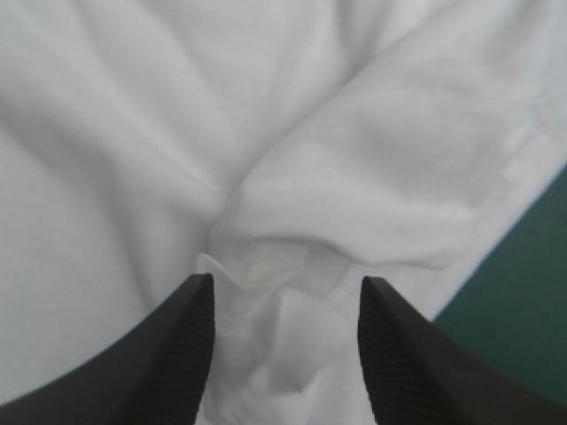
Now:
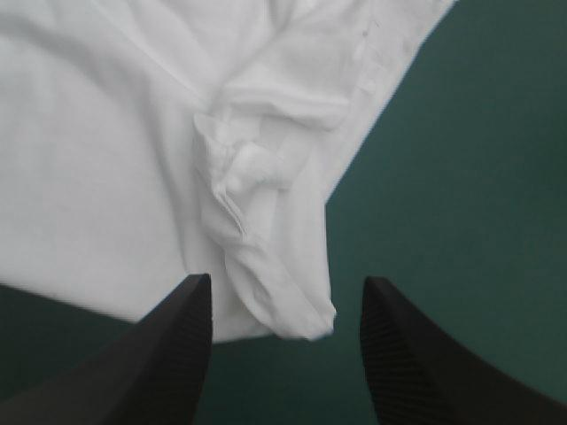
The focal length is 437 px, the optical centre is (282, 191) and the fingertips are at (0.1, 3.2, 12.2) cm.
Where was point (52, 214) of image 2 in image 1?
out of view
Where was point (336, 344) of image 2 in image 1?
out of view
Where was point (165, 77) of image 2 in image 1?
[145, 152]
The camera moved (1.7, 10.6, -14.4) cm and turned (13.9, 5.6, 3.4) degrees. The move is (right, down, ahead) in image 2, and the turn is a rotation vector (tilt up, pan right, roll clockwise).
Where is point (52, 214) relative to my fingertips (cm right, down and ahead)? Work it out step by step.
Same point in image 1: out of view, so can't triangulate
Estimated depth ≈ 29.8 cm
Right of the camera ≈ -15.5 cm
Down from the camera ≈ 1.5 cm
Offset = (right, down, depth) - fingertips = (-15.5, 1.5, 29.8) - (0.1, 3.2, 12.2) = (-15.6, -1.7, 17.6) cm
If I closed now, would that point be between the fingertips? no
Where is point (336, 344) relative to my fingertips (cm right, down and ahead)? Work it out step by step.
Same point in image 1: out of view, so can't triangulate
Estimated depth ≈ 31.4 cm
Right of the camera = (x - centre x) · depth / focal length = (336 - 282) · 31.4 / 437 = 3.9 cm
Down from the camera = (y - centre y) · depth / focal length = (344 - 191) · 31.4 / 437 = 11.0 cm
Offset = (right, down, depth) - fingertips = (3.9, 11.0, 31.4) - (0.1, 3.2, 12.2) = (3.8, 7.8, 19.2) cm
If I closed now, would that point be between the fingertips? no
